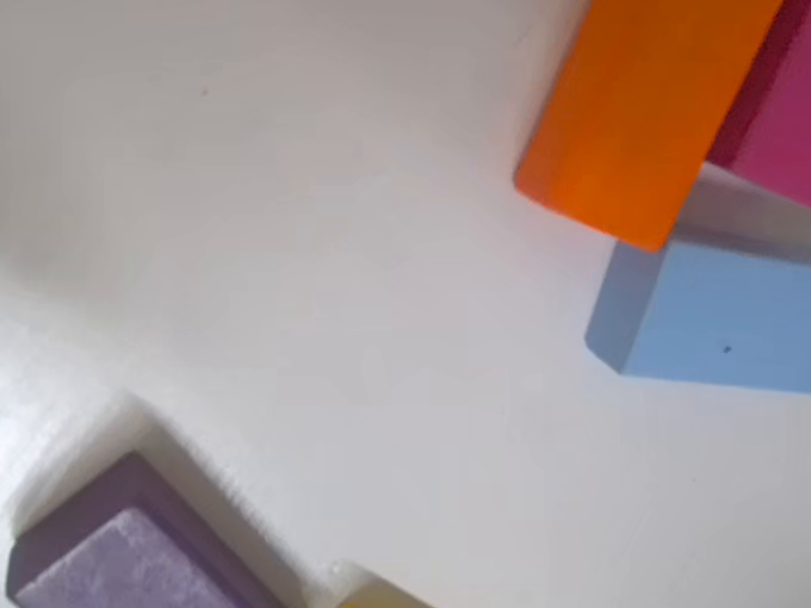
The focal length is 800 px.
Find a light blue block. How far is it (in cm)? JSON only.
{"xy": [714, 308], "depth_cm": 16.2}
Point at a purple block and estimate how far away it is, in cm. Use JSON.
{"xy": [127, 576], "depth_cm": 14.4}
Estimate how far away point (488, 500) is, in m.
0.18
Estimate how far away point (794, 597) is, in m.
0.23
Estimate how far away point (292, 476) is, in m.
0.16
